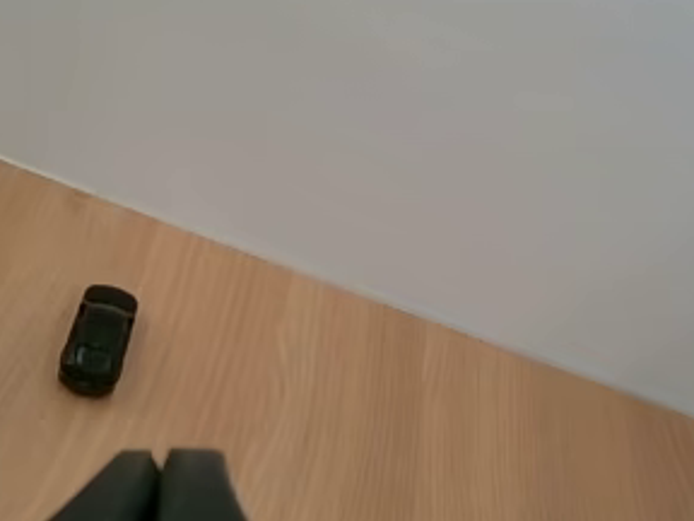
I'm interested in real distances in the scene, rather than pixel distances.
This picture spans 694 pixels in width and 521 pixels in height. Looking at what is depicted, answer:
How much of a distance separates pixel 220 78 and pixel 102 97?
0.067 metres

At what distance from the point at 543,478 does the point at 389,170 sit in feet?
0.585

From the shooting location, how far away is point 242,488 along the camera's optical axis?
41.3cm

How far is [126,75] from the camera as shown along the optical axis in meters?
0.482

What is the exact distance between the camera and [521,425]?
51.5 centimetres

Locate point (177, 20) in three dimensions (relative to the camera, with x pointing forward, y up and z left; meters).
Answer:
(0.460, 0.120, 0.085)

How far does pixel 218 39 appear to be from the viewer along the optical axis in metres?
0.464

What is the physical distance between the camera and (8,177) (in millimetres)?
512

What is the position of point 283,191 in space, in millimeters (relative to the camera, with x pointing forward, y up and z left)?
(515, 38, 36)

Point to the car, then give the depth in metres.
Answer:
[102,338], 0.420 metres

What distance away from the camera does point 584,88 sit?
1.514ft

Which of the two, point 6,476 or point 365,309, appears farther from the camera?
point 365,309

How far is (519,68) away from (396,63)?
0.195 feet

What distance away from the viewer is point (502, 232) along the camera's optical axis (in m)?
0.516

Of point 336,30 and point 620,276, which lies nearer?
point 336,30

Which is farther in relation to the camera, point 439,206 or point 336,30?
point 439,206

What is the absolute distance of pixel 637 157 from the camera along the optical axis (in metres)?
0.481
